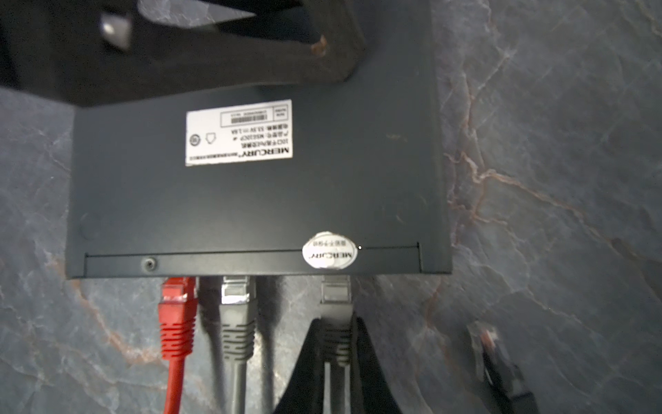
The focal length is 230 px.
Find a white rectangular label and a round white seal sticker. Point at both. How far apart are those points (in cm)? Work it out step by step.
White rectangular label: pixel (239, 132), depth ≈ 9.5 cm
Round white seal sticker: pixel (329, 249), depth ≈ 8.6 cm
Offset in the image plane ≈ 5.7 cm
Depth offset = 9.5 − 8.6 = 0.9 cm
Distance = √(offset in the image plane² + depth offset²) = √(5.7² + 0.9²) = 5.8 cm
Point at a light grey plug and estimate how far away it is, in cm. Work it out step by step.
Pixel: (236, 323)
Edge pixels: (221, 344), (253, 344)
Span in pixels = 253 − 221 = 32 px
Physical span ≈ 1.3 cm
Distance = focal length × physical span / span in pixels = 230 × 1.3 / 32 = 9.3 cm
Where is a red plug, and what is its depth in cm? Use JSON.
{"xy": [177, 323], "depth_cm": 9.9}
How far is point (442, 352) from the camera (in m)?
0.099
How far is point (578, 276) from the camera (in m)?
0.094
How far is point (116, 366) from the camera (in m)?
0.121
